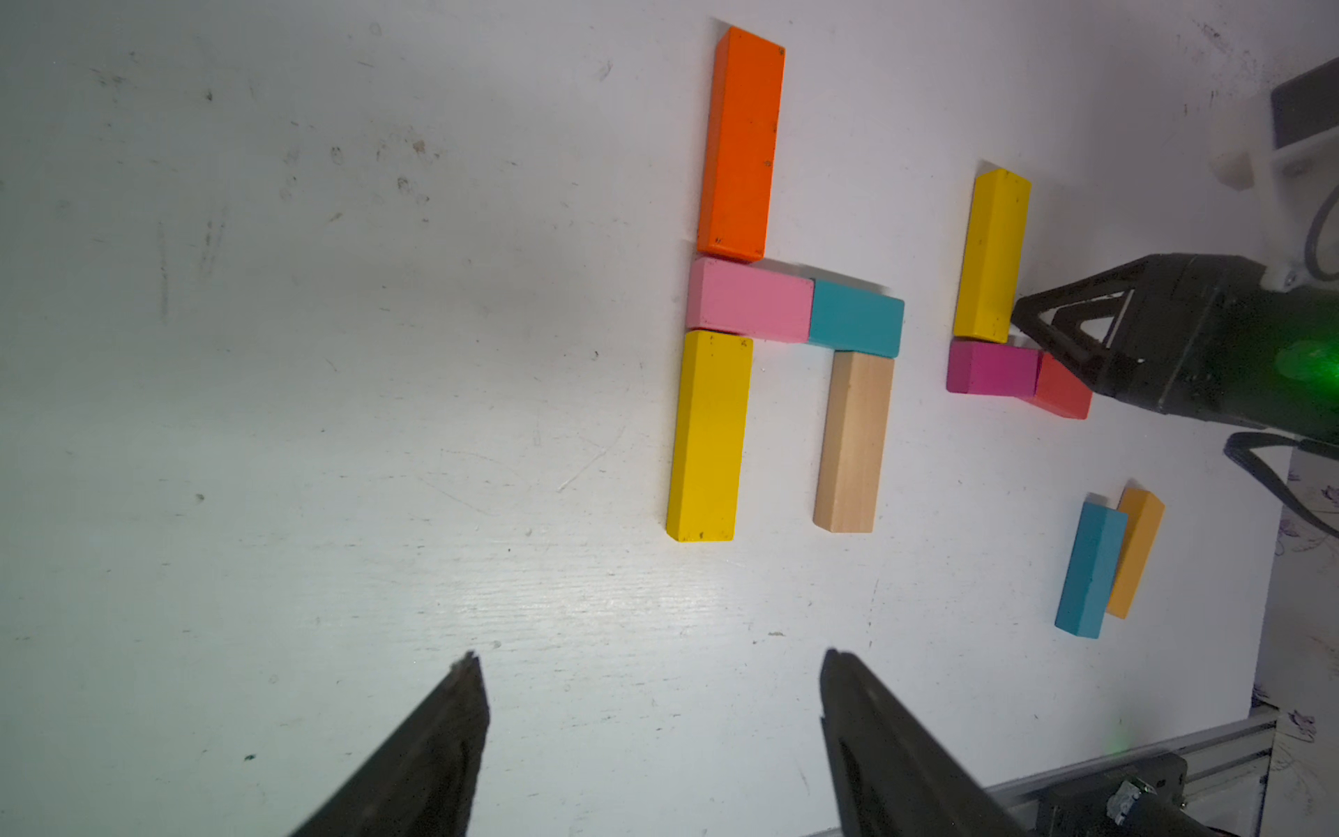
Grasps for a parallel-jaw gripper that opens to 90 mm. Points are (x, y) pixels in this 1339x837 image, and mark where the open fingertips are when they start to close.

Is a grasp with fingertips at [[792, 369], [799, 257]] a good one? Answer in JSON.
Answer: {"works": true}

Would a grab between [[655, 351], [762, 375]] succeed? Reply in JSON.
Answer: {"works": true}

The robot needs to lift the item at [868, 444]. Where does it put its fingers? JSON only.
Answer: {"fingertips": [[655, 398], [754, 407]]}

